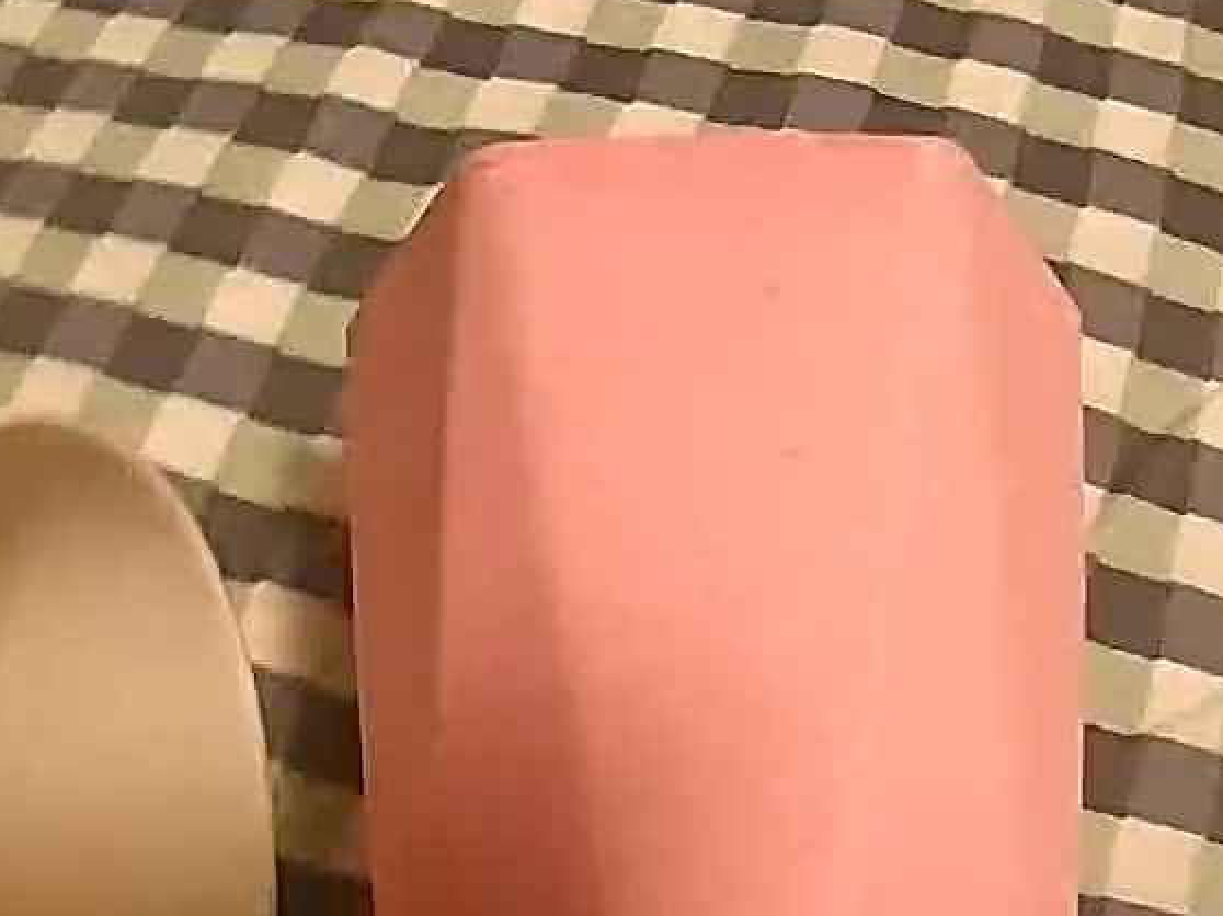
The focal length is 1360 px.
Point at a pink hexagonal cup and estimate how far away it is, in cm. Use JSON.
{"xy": [709, 437], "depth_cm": 9.0}
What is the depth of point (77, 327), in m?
0.153
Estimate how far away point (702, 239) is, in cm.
9.2
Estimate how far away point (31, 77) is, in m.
0.164
